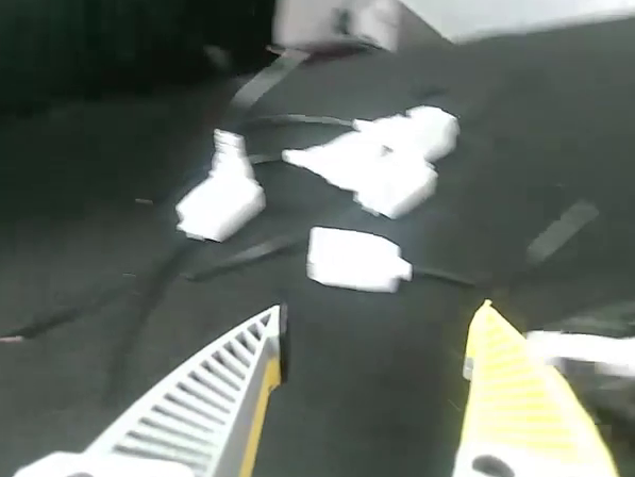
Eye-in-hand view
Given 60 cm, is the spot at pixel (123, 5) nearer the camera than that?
yes
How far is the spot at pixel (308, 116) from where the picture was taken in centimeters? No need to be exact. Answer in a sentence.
Seen from the camera, the spot at pixel (308, 116) lies at a depth of 38 cm.
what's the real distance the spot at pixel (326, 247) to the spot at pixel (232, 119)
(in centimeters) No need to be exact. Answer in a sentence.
The real-world distance between the spot at pixel (326, 247) and the spot at pixel (232, 119) is approximately 15 cm.
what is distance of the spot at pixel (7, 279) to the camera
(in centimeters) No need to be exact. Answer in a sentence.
The estimated depth of the spot at pixel (7, 279) from the camera is 29 cm.
